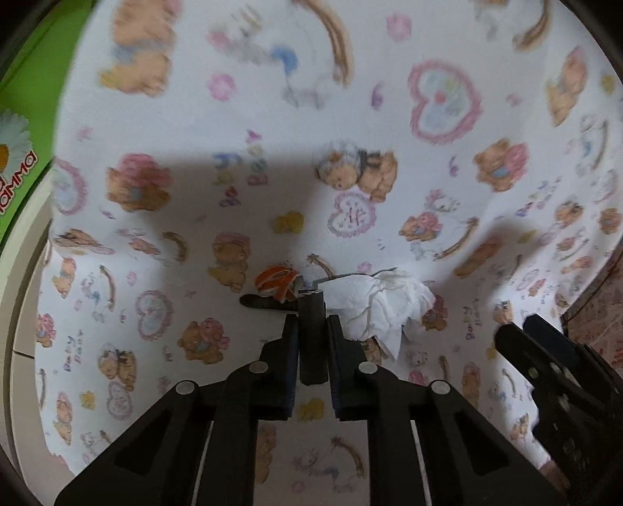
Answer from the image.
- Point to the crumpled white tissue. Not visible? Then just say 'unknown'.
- (386, 308)
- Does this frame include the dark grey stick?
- Yes
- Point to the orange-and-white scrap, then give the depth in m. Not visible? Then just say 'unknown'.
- (277, 280), 0.143 m
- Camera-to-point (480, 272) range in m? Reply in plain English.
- About 0.151 m from the camera.
